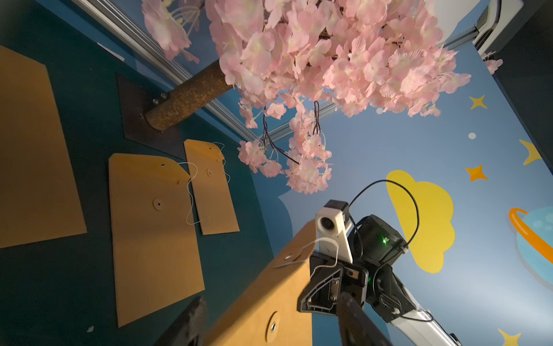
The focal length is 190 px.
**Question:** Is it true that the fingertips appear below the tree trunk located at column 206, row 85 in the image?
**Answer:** yes

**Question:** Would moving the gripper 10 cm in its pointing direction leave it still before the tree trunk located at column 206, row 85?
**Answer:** yes

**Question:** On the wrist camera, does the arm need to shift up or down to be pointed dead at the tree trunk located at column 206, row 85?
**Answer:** up

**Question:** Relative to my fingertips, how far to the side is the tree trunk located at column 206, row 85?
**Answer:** left by 12.3 cm

